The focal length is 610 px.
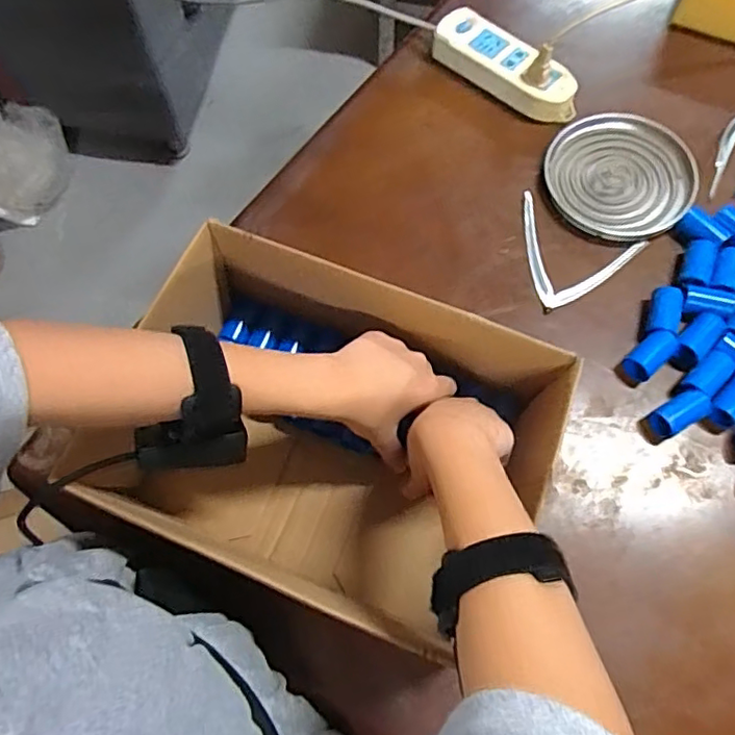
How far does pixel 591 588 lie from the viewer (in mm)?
480

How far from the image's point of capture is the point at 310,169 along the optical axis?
24.33 inches

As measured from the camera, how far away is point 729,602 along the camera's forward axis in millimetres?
477

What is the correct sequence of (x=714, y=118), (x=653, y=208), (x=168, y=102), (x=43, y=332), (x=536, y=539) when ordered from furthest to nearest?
(x=168, y=102)
(x=714, y=118)
(x=653, y=208)
(x=43, y=332)
(x=536, y=539)

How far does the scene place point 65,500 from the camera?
44.5 centimetres

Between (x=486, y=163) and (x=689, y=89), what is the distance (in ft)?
0.84

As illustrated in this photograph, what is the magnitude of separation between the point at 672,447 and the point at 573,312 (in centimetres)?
14.5

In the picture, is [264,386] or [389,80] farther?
[389,80]

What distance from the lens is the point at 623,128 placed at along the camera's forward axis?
2.046ft

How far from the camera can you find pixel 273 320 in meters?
0.52

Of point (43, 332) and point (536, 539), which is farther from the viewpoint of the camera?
point (43, 332)

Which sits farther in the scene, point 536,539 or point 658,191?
point 658,191

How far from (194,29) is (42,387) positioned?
1332 mm

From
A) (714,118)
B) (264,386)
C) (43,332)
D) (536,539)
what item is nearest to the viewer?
(536,539)

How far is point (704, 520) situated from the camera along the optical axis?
1.634ft

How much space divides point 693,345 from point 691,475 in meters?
0.11

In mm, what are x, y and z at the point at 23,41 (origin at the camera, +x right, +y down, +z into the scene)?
(-654, -620, 1159)

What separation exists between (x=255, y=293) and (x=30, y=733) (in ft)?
1.16

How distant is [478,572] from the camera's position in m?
0.28

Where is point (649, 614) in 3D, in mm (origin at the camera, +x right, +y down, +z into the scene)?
(219, 192, 473)

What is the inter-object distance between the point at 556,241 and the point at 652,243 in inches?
3.58

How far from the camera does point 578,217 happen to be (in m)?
0.61

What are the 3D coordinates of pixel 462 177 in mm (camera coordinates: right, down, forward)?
(97, -194, 624)
